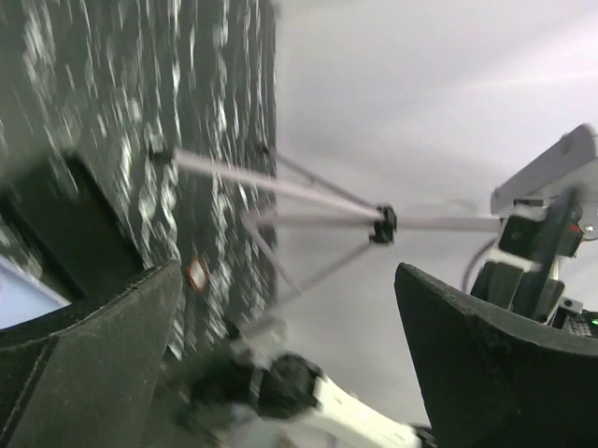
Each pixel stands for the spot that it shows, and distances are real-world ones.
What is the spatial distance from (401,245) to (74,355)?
29.42 inches

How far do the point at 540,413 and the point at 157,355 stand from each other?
11.1 centimetres

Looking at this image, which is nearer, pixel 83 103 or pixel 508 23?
pixel 83 103

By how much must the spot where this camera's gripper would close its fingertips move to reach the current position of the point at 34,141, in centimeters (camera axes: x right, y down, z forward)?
(-19.9, -8.5, 13.2)

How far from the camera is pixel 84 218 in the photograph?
1.060 feet

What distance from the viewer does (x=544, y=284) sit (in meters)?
0.288

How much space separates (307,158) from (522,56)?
1.521 feet

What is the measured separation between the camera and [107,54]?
13.94 inches

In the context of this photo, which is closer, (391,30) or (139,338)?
(139,338)

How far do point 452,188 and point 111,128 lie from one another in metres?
0.627

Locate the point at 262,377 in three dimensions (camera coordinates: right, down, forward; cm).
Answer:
(-4.5, 22.7, 55.0)

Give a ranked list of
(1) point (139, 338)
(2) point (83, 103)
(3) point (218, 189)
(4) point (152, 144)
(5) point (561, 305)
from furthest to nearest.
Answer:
(3) point (218, 189)
(4) point (152, 144)
(2) point (83, 103)
(5) point (561, 305)
(1) point (139, 338)

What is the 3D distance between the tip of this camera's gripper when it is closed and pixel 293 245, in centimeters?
69.8

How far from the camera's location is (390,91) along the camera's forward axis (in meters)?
0.776

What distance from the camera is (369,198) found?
2.609 feet

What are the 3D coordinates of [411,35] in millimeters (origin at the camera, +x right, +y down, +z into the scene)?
(250, -401, 760)

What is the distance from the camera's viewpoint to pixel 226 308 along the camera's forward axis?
1.841 ft

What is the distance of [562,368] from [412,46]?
835 mm

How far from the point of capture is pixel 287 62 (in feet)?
2.819

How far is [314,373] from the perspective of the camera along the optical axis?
1.742ft

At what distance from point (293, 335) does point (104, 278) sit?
59.0 cm

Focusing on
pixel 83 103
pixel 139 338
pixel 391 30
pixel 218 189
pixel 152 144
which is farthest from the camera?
pixel 391 30

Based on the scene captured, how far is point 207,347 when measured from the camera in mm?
509

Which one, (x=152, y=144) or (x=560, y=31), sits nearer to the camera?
(x=152, y=144)

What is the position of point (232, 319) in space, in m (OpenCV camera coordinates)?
(-0.095, 0.146, 0.577)

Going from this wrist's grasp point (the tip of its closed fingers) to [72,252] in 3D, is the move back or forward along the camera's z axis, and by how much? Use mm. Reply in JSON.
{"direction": "forward", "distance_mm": 161}

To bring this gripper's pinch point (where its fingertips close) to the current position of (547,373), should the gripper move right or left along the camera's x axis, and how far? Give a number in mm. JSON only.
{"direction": "right", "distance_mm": 46}
